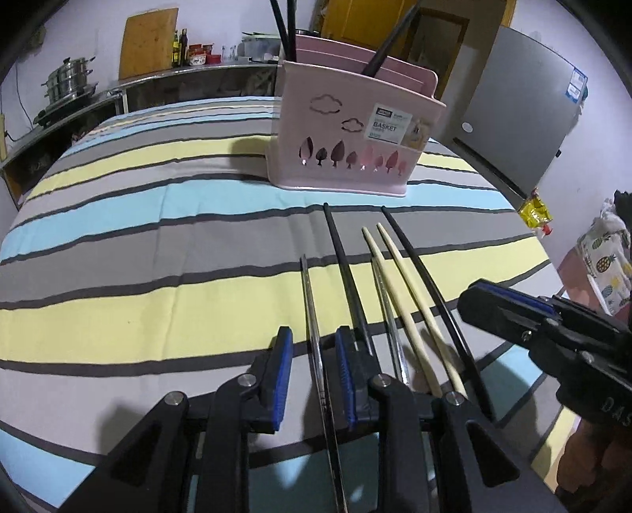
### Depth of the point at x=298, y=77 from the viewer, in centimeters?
Approximately 12.8 cm.

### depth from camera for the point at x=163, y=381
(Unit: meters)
Close to 0.094 m.

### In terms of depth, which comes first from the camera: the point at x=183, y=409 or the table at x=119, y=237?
The point at x=183, y=409 is in front.

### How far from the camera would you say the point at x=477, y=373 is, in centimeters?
Estimated at 12.5 cm.

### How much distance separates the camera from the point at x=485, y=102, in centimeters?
It's 69.8 cm away.

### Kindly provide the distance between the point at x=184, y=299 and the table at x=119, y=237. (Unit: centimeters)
The distance is about 8.2 cm.

